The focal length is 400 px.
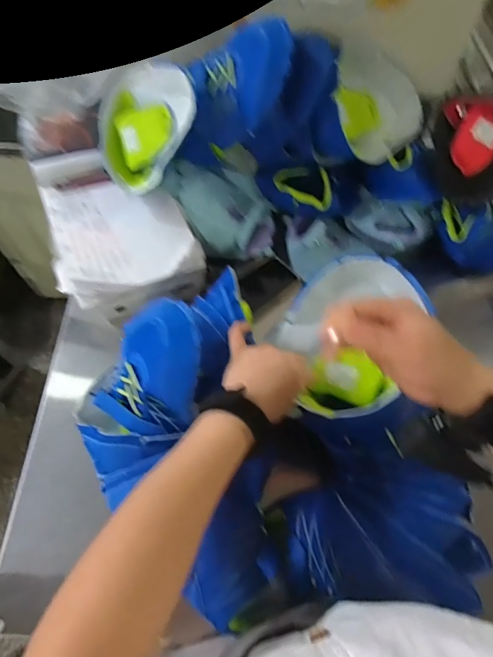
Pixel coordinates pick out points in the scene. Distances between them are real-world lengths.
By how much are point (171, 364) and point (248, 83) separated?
40.0cm

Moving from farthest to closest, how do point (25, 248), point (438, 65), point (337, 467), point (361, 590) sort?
point (25, 248), point (438, 65), point (337, 467), point (361, 590)

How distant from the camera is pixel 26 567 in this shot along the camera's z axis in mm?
527

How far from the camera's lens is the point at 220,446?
0.319 metres

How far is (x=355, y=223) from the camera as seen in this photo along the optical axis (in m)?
0.703

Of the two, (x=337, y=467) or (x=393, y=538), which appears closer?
(x=393, y=538)

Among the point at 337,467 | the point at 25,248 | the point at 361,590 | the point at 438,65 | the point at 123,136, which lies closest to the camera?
the point at 361,590

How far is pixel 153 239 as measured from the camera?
64.2cm

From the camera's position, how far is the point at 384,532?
399 mm

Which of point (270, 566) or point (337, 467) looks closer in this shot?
point (270, 566)

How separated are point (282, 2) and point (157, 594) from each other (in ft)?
2.459

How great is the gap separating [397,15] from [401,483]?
729 millimetres

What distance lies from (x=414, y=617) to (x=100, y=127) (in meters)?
0.687

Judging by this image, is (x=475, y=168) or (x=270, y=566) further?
(x=475, y=168)

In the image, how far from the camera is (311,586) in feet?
1.364

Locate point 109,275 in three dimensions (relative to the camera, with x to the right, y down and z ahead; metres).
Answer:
(-0.198, -0.076, 0.583)

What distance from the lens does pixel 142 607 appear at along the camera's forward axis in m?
0.237

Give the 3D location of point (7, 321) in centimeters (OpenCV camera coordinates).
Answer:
(-83.3, -2.6, 140.8)

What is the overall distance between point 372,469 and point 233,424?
218mm

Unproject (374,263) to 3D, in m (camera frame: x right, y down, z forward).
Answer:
(0.145, -0.074, 0.460)

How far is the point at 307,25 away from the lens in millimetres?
617

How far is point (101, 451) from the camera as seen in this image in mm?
452

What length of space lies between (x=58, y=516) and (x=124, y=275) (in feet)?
1.179
